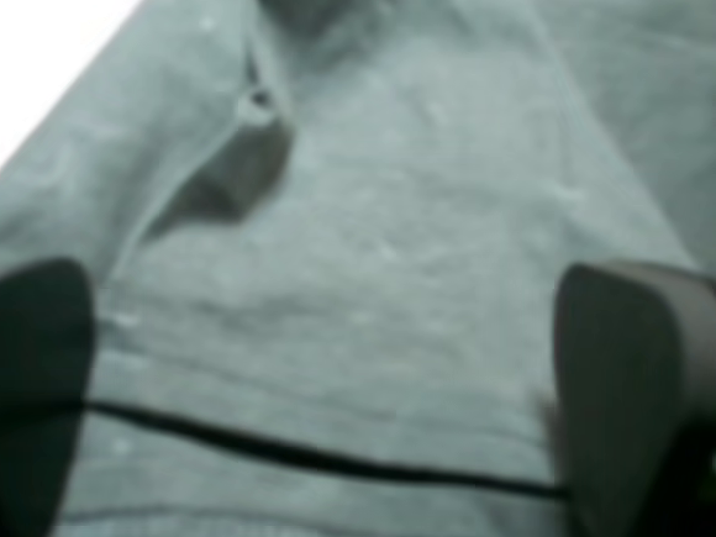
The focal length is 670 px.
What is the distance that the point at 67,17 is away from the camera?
0.541 feet

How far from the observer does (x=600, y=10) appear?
0.712 feet

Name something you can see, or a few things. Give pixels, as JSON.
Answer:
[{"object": "t-shirt", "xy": [390, 201]}]

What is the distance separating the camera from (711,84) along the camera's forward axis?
21.1 centimetres

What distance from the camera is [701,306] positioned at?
71mm

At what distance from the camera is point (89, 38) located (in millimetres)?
162

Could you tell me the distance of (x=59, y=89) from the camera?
15.1cm
